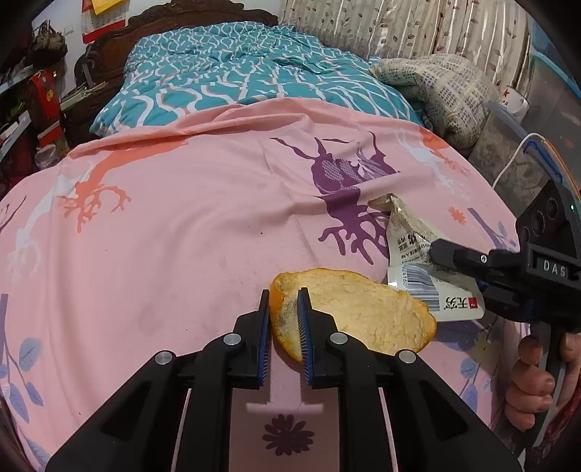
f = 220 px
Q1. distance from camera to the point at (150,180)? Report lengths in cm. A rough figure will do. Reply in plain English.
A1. The distance from the camera to the point at (150,180) is 19 cm.

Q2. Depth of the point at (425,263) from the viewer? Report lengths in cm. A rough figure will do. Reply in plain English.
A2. The scene depth at the point at (425,263) is 14 cm.

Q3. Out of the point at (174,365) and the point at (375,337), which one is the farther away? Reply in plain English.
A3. As for the point at (174,365) and the point at (375,337), the farther away is the point at (375,337).

